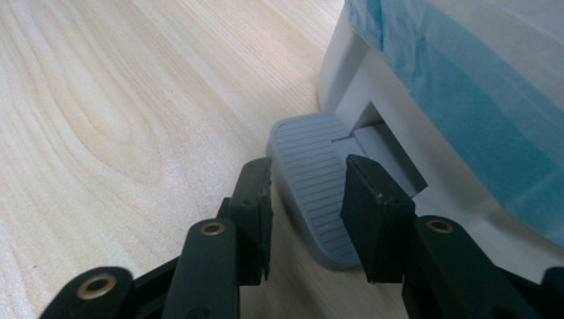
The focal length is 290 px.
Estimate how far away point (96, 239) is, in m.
0.097
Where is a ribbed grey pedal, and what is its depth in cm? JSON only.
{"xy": [307, 164], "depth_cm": 11.3}
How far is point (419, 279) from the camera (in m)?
0.064
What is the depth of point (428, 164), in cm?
10.0
